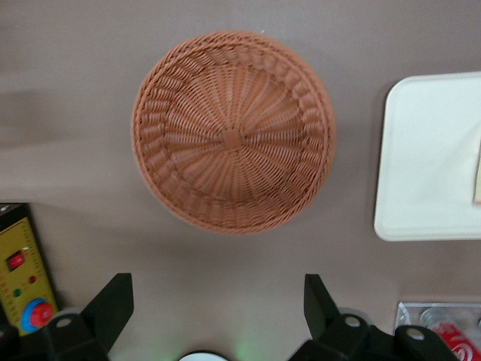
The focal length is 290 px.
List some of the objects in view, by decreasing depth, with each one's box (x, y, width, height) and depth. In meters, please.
- yellow control box: [0, 204, 58, 131]; 0.533 m
- brown wicker basket: [132, 32, 203, 202]; 0.451 m
- white plastic tray: [374, 72, 107, 169]; 0.445 m

